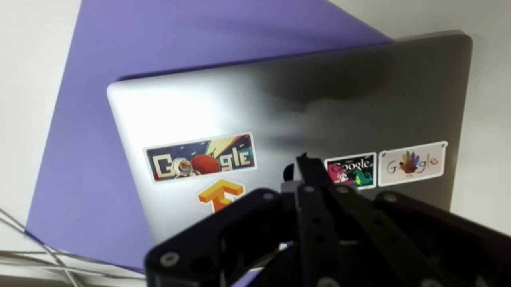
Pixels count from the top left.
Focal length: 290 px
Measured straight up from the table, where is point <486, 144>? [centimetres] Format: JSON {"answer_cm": 0.0}
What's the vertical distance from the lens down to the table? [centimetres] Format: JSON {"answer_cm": 25.4}
